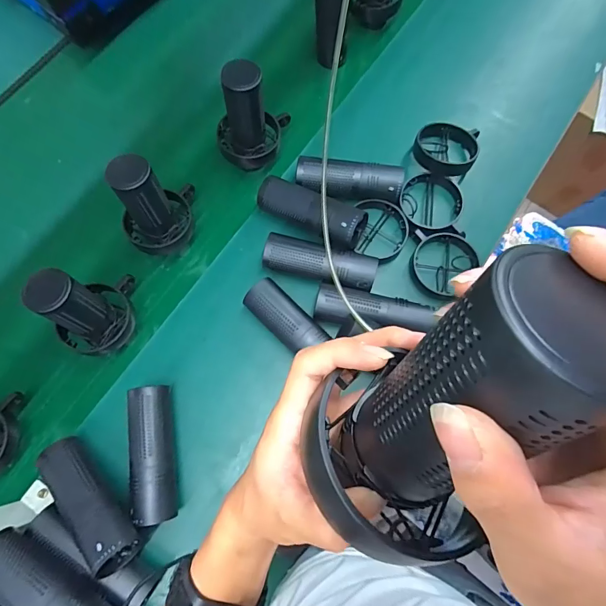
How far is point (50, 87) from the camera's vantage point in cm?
76.5

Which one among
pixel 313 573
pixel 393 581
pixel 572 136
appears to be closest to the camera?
pixel 393 581

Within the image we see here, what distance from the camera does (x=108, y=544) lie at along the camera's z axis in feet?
1.425

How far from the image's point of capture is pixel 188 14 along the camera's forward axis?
0.816m

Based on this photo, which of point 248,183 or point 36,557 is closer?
point 36,557

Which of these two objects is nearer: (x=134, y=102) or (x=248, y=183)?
(x=248, y=183)

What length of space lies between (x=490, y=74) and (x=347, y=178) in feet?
1.386

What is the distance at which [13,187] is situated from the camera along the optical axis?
0.795 metres

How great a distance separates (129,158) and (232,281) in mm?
220

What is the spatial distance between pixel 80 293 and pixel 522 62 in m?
0.864

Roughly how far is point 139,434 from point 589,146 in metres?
1.448

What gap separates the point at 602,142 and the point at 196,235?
1242mm

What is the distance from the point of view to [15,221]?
2.723ft

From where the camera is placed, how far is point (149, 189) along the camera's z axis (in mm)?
503

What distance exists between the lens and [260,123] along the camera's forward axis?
23.11 inches

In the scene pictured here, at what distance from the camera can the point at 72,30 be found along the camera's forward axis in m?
0.731

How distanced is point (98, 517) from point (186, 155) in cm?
55.1

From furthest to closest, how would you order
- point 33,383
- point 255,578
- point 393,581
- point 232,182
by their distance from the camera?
point 232,182 > point 33,383 > point 393,581 > point 255,578

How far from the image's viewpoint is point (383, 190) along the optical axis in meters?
0.606

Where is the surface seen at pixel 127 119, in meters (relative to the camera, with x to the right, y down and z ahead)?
(-0.376, -0.395, 0.854)

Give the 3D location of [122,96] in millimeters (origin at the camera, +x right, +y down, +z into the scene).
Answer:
(-379, -433, 836)

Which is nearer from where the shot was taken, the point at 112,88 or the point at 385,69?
the point at 385,69

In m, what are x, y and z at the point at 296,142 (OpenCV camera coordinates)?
(-0.012, -0.288, 0.715)
